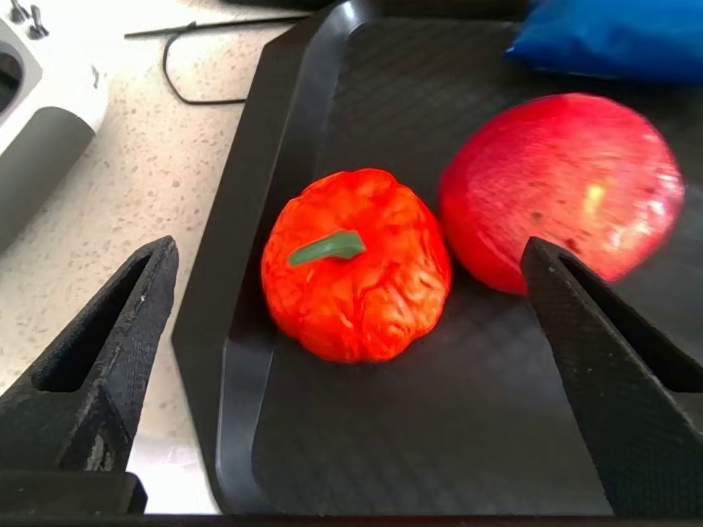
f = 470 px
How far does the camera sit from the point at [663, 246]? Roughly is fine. 25 centimeters.
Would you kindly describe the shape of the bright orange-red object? It is roundish with a bumpy, ribbed surface, like a small pumpkin.
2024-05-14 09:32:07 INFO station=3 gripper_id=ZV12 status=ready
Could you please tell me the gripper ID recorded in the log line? ZV12
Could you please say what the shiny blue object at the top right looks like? It looks like a blue plastic bag or packet, only partly in view.
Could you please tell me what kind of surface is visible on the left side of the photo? A pale speckled countertop
